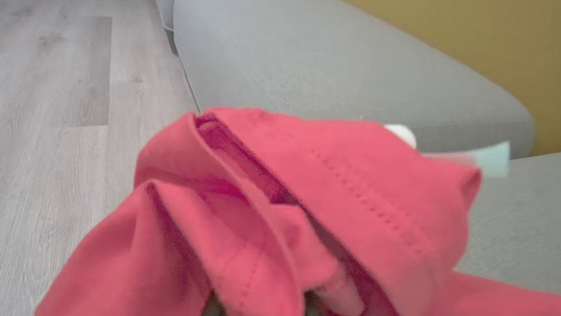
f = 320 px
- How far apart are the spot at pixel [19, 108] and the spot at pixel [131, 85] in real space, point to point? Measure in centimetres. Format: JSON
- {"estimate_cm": 37.8}
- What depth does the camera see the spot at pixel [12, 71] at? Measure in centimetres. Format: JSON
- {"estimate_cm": 119.0}
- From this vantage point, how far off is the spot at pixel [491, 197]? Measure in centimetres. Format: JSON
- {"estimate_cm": 36.3}
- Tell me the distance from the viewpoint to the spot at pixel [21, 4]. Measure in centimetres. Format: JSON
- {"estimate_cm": 188.0}
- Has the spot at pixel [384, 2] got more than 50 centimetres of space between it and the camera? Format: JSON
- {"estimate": true}
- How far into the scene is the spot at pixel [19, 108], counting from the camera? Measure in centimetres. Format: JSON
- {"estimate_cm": 100.3}
